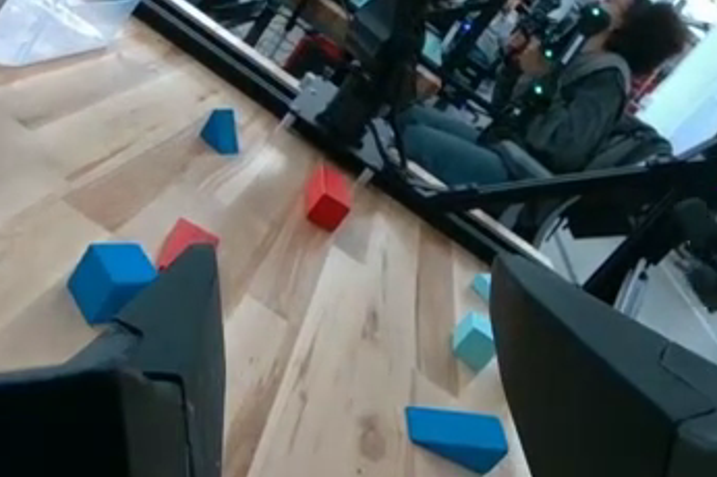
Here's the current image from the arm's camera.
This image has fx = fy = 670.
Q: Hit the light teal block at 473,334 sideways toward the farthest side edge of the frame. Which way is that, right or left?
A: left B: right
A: A
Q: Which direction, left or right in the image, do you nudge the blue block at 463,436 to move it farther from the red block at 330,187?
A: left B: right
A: B
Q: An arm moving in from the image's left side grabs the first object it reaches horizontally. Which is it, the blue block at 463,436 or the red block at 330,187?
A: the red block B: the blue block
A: A
